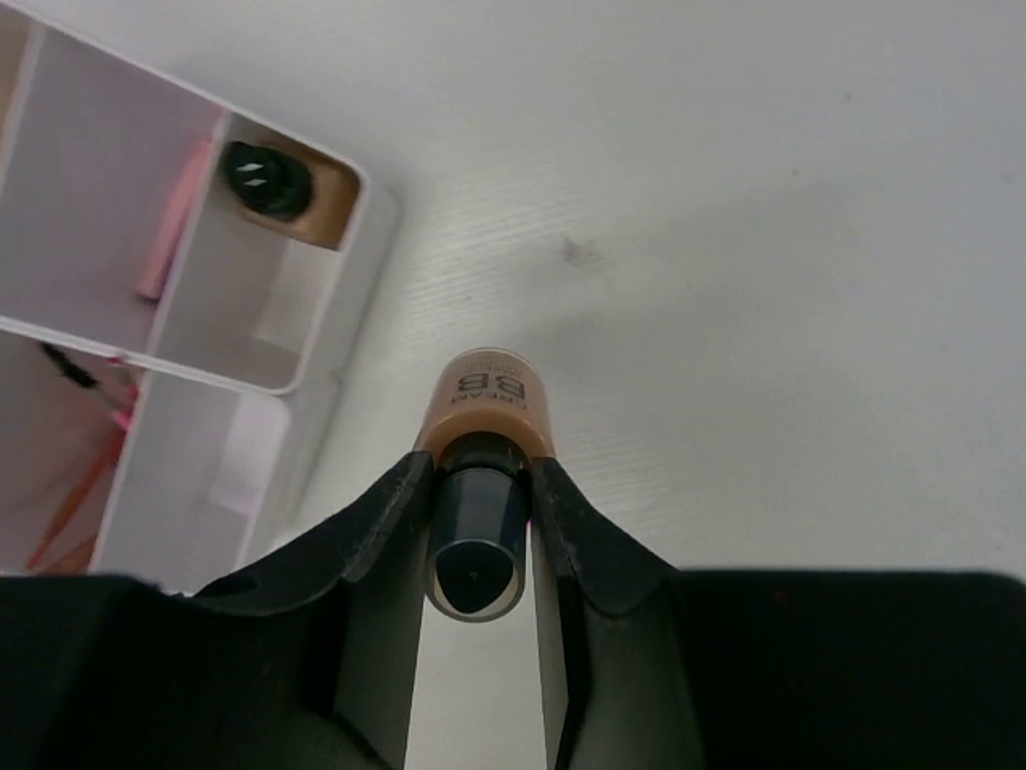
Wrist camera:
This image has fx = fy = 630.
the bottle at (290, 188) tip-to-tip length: 4.8 cm
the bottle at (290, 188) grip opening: 3.2 cm
